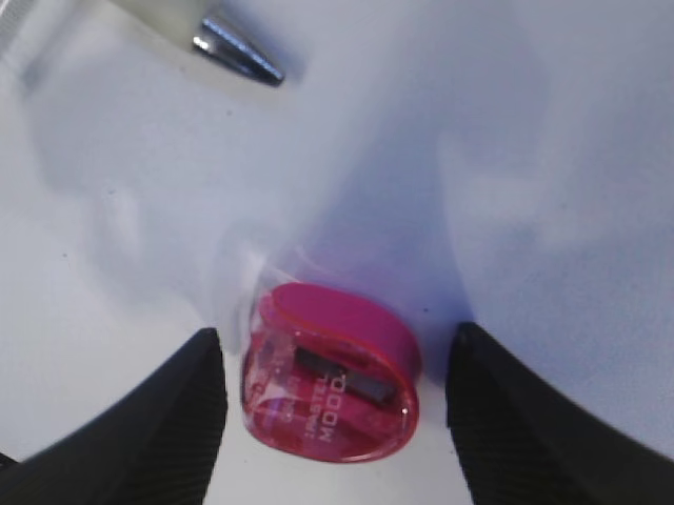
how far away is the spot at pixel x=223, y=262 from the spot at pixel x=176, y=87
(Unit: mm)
41 mm
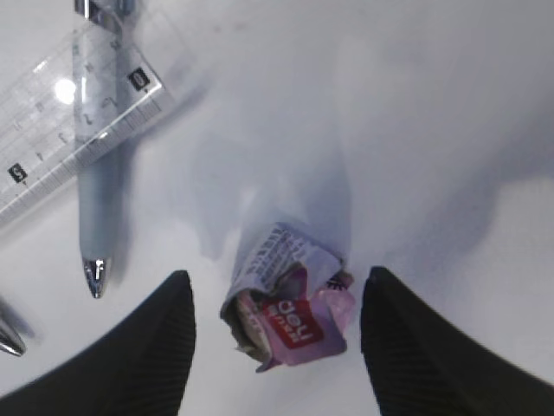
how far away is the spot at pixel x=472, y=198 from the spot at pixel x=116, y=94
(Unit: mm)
105 mm
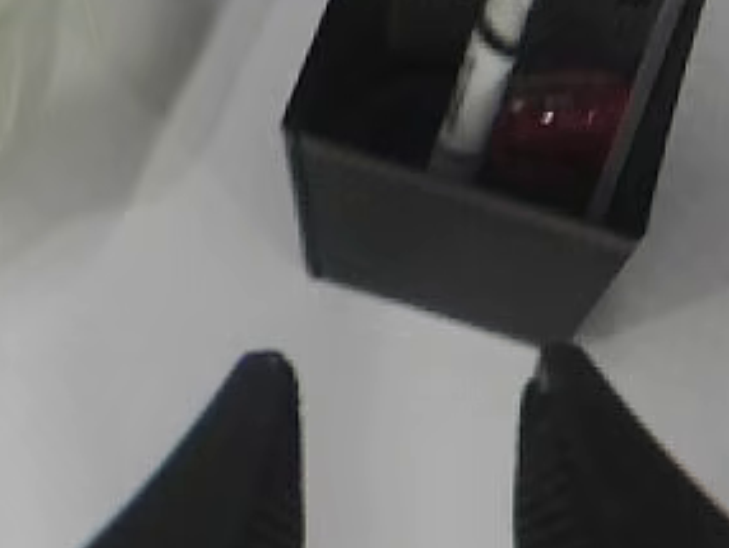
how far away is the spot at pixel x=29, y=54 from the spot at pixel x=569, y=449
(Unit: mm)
290 mm
